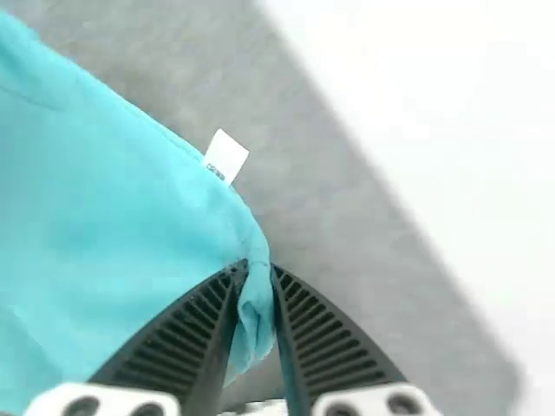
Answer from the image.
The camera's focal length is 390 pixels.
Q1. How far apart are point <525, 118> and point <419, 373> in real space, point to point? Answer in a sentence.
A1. Point <525, 118> and point <419, 373> sit about 12.4 in from each other.

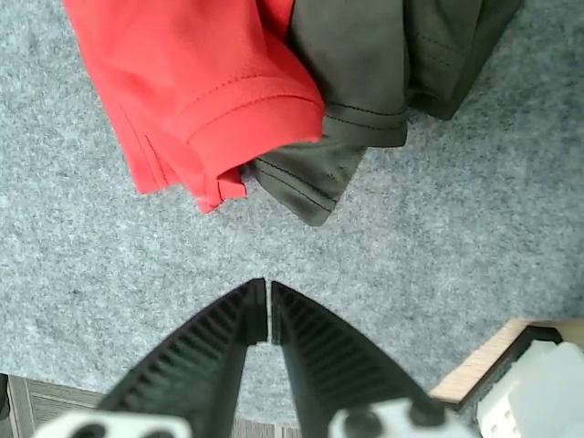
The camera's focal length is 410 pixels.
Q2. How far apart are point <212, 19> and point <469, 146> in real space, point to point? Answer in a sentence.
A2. Point <212, 19> and point <469, 146> sit about 5.1 in from each other.

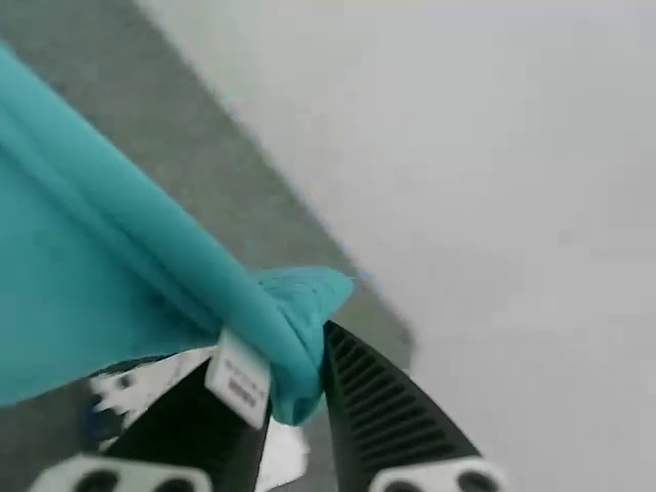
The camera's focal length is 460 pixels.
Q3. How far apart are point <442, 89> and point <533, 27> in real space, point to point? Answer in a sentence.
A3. Point <442, 89> and point <533, 27> sit about 3.5 in from each other.

